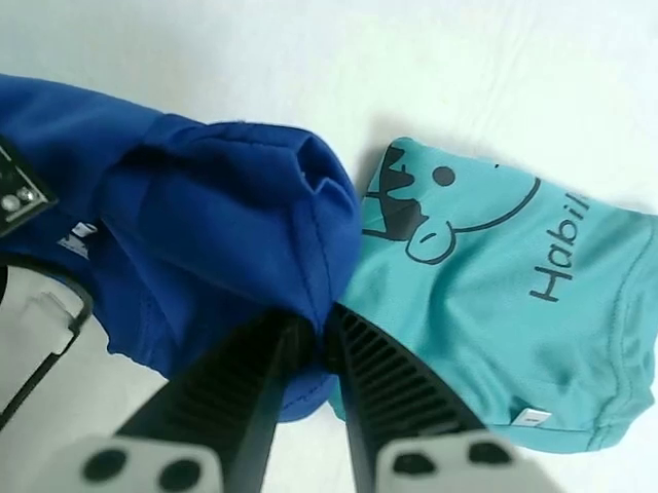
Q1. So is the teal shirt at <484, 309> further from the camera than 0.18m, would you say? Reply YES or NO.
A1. YES.

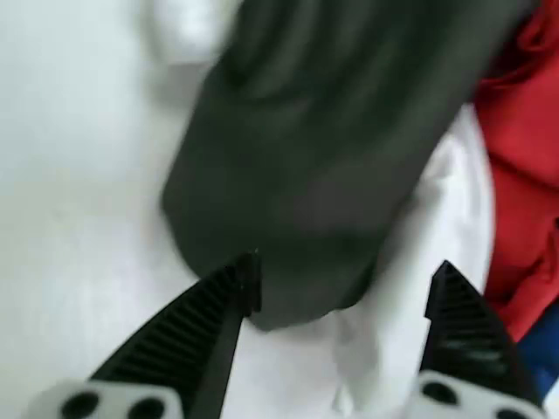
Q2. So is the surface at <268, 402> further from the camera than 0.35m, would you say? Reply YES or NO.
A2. NO.

